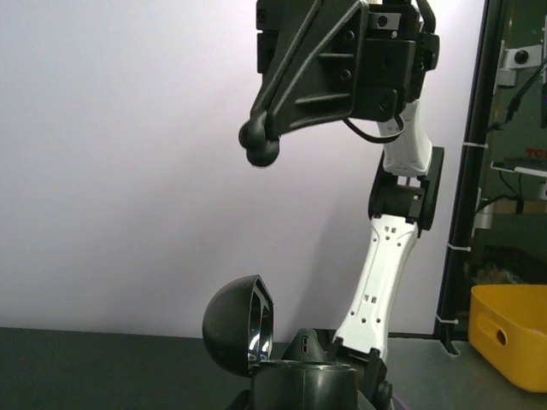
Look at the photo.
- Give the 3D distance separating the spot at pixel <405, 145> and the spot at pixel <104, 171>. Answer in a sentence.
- The Euclidean distance from the spot at pixel <405, 145> to the spot at pixel <104, 171> measures 56.4 cm.
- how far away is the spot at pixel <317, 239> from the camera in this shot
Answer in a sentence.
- From the viewpoint of this photo, the spot at pixel <317, 239> is 75.3 cm away.
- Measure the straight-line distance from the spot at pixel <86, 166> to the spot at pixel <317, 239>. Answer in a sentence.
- The straight-line distance between the spot at pixel <86, 166> and the spot at pixel <317, 239> is 46.9 cm.
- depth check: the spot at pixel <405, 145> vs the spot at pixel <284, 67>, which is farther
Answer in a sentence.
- Between the spot at pixel <284, 67> and the spot at pixel <405, 145>, the one that lies farther from the camera is the spot at pixel <405, 145>.
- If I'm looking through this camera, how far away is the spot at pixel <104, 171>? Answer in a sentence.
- The spot at pixel <104, 171> appears at a camera distance of 73.9 cm.
